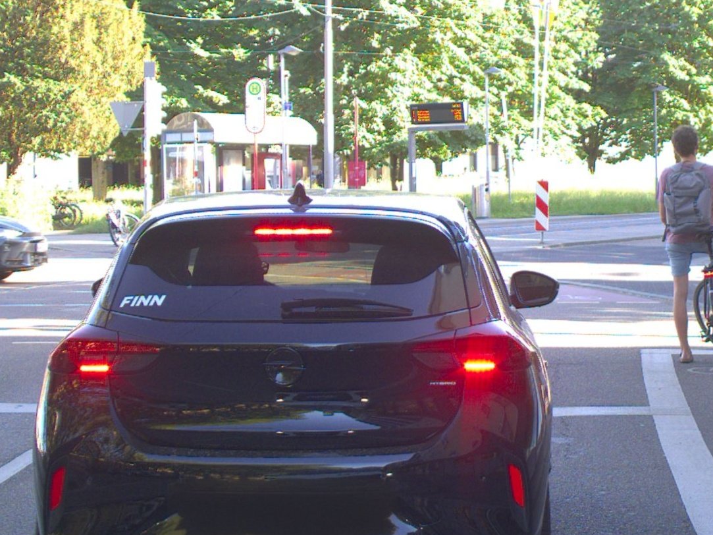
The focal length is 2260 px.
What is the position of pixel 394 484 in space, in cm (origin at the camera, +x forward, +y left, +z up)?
(698, -12, -66)

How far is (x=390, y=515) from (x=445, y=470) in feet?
0.77

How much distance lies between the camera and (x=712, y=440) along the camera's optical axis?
42.2ft

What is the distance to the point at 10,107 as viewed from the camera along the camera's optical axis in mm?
65023

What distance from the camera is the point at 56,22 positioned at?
63995 mm

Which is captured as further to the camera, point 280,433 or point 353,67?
point 353,67

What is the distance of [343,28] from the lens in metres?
74.2

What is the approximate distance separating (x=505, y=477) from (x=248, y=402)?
2.72 ft

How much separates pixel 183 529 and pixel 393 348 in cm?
85

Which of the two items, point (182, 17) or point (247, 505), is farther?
point (182, 17)

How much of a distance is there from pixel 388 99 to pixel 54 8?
14.7 m

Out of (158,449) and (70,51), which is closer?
(158,449)

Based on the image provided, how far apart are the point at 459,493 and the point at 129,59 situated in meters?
57.7

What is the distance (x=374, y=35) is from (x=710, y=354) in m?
59.0

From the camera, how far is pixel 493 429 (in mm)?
7046

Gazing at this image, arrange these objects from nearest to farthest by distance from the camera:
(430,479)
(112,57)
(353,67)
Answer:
(430,479) < (112,57) < (353,67)

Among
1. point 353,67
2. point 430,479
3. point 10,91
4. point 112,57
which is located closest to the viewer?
point 430,479

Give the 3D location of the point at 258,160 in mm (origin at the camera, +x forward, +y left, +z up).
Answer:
(63182, 2734, 2970)

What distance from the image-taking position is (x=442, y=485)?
6.97 meters

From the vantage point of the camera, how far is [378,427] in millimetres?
6940

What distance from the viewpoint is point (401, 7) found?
73203 millimetres

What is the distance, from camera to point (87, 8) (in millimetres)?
62533

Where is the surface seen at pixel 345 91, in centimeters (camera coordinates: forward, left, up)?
(7718, 37, 596)
